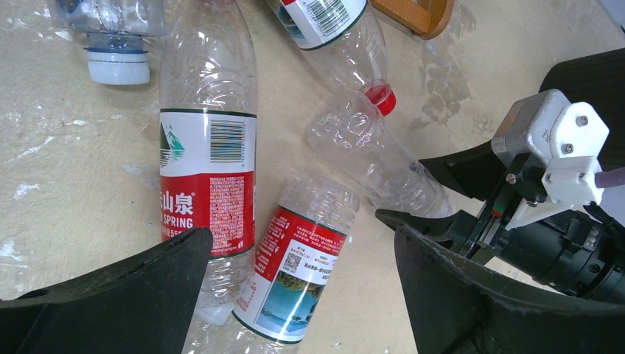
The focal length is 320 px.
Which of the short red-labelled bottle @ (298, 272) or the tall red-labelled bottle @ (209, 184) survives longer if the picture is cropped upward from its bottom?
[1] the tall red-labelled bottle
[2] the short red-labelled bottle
1
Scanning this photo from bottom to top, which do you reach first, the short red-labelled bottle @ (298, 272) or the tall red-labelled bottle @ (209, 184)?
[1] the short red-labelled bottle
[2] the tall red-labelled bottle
1
